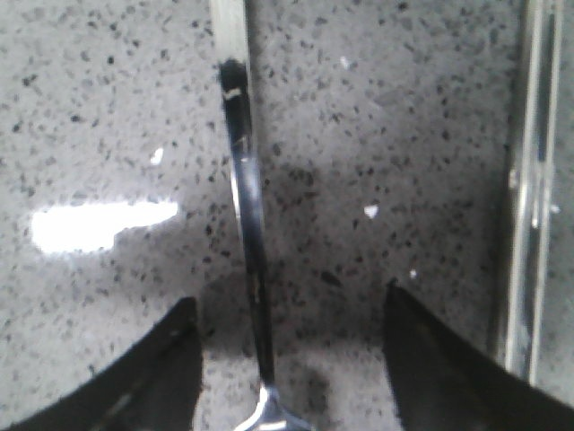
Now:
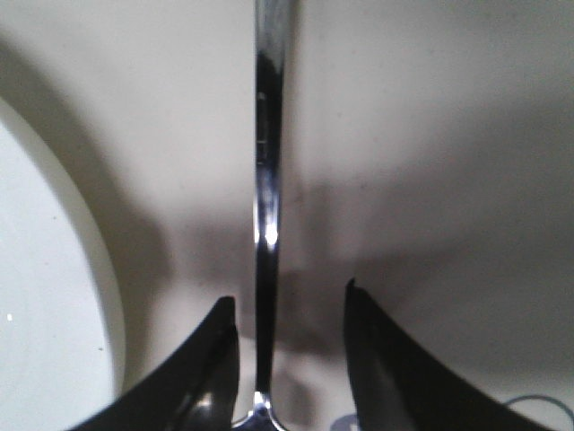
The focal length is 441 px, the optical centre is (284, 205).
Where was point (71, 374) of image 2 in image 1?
out of view
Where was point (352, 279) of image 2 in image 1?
moved
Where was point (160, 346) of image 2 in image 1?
out of view
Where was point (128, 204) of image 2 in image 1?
out of view
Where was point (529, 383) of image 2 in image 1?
out of view
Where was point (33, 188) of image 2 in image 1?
out of view
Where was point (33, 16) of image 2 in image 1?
out of view
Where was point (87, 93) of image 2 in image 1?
out of view
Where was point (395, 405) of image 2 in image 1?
on the gripper
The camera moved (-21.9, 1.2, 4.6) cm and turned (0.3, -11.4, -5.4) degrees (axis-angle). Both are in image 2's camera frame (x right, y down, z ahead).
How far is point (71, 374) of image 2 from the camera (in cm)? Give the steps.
In image 1: out of view, so can't triangulate
Depth by eye ≈ 14.8 cm
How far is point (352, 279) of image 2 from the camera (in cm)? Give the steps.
In image 1: it moved, so can't triangulate
Depth by eye ≈ 12.0 cm
